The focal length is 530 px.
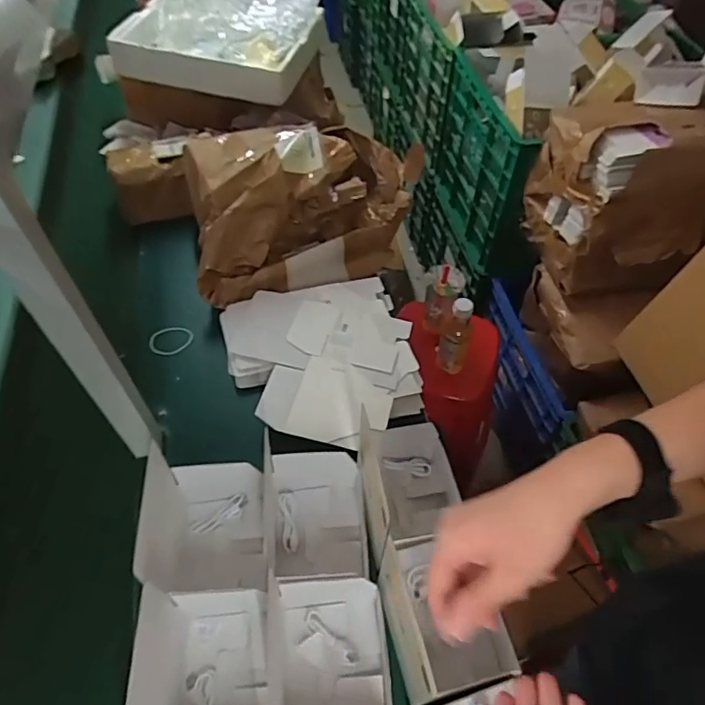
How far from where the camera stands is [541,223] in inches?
46.60

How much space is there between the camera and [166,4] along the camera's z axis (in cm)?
128.6

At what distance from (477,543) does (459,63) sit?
1.409 metres

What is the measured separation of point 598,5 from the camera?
1.617 m

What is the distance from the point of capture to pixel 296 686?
601 millimetres

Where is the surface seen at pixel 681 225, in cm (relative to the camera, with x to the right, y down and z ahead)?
(64.9, -25.1, 103.8)

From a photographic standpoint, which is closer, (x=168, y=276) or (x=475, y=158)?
(x=168, y=276)

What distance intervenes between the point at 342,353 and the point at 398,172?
1.545ft

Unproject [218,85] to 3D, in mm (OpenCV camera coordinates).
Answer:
(-294, -584, 1151)

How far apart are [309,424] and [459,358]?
1.915ft

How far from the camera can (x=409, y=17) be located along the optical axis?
1897 mm

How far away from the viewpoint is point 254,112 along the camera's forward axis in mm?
1220

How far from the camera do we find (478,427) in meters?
1.599

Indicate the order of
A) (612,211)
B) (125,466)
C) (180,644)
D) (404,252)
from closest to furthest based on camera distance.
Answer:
(180,644) → (125,466) → (612,211) → (404,252)

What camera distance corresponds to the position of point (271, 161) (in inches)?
36.03

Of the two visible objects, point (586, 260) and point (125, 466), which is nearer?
point (125, 466)

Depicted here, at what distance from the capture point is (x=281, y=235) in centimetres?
101.1

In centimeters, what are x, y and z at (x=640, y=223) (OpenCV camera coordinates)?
(55.8, -25.1, 102.0)

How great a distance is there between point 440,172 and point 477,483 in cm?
100.6

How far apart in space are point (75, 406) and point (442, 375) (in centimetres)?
79.6

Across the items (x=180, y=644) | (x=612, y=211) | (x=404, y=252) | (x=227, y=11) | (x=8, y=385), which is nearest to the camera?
(x=180, y=644)

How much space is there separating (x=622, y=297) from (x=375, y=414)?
2.206 ft
